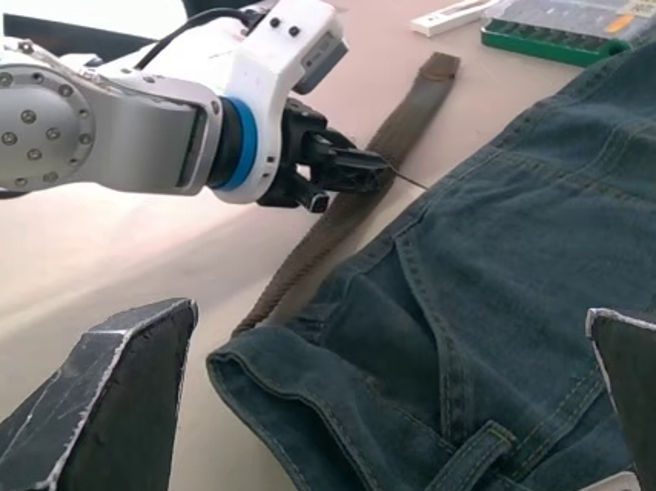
The distance from the camera to the spot at (x=516, y=5) exceeds that to the spot at (x=355, y=235) by twenty-two centimetres.
Given the spot at (x=254, y=322) and the spot at (x=280, y=425), the farther one from the lens is the spot at (x=254, y=322).
The distance from the camera to the spot at (x=309, y=284) is thirty-four centimetres.
